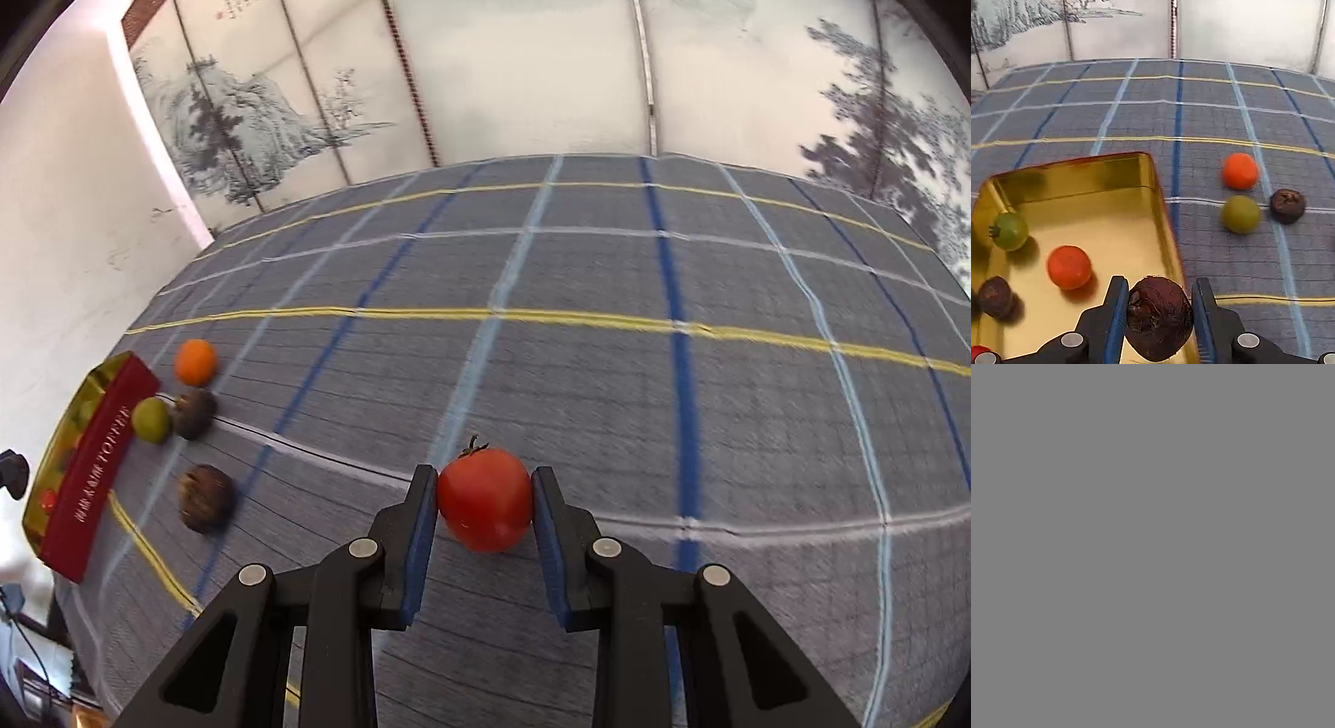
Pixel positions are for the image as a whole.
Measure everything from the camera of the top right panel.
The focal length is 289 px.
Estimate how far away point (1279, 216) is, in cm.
26.9
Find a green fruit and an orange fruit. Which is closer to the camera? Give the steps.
Green fruit: at (1240, 213), depth ≈ 25.0 cm
Orange fruit: at (1068, 266), depth ≈ 21.6 cm
Comparison: 21.6 < 25.0
Closer to the camera: orange fruit
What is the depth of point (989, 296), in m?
0.200
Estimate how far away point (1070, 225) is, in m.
0.278
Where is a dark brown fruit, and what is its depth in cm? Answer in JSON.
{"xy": [1160, 324], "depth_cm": 10.7}
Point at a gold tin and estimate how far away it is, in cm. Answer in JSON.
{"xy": [1110, 169], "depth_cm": 28.2}
